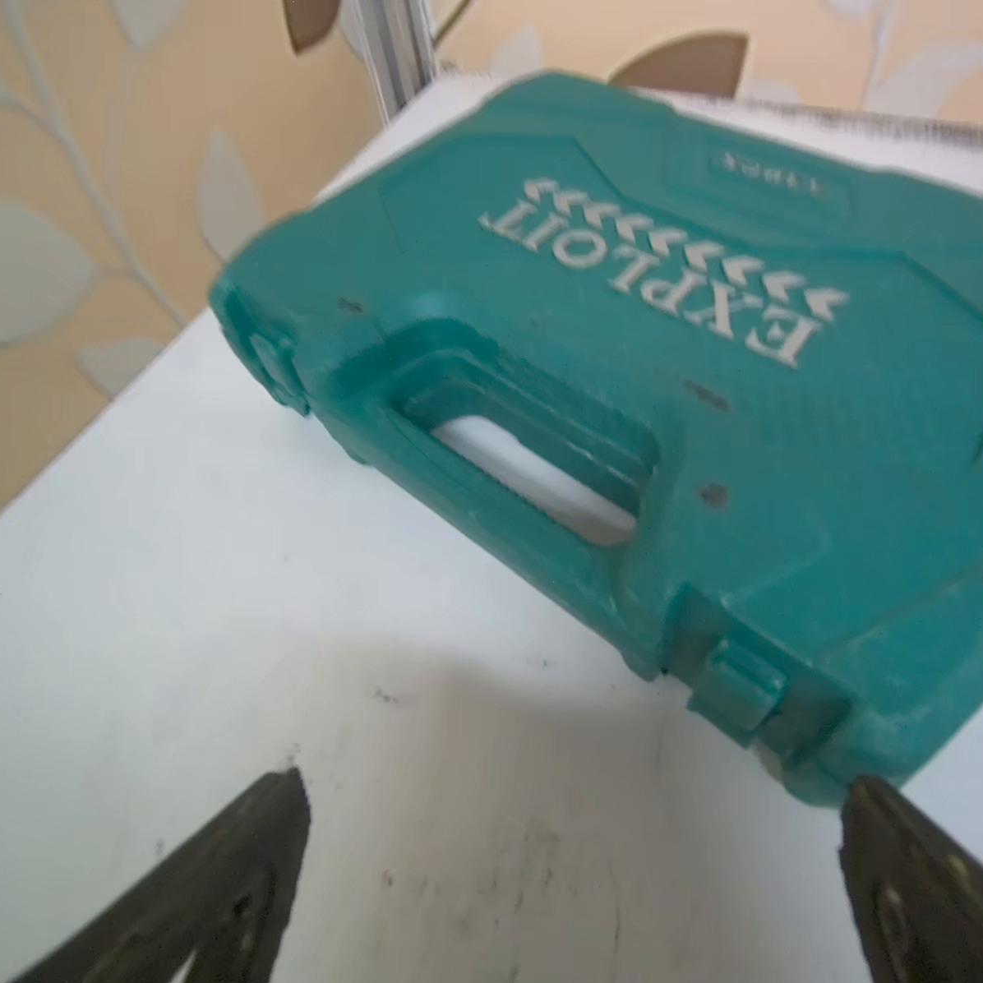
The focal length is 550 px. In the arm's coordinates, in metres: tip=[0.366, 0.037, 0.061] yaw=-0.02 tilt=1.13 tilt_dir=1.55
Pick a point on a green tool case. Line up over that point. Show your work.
Green tool case: pixel (723, 342)
Going straight down, the gripper lands at: (572, 845)
Error right in the image: about 0.043 m
Error up in the image: about 0.106 m
Image right, in the arm's axes = (cos(yaw), sin(yaw)) = (cos(-0.02), sin(-0.02)) = (1.000, -0.020)
Image up, in the arm's axes = (-sin(yaw), cos(yaw)) = (0.020, 1.000)
Move = error right * image right + error up * image up = 0.043 * (1.000, -0.020) + 0.106 * (0.020, 1.000) = (0.045, 0.105) m
Goal = tip + move = (0.366, 0.037) + (0.045, 0.105) = (0.411, 0.142) m
Distance to move = sqrt(0.045^2 + 0.105^2) = 0.114 m
Lined up before the move (within 0.02 m)? 0.114 >= 0.02, so no
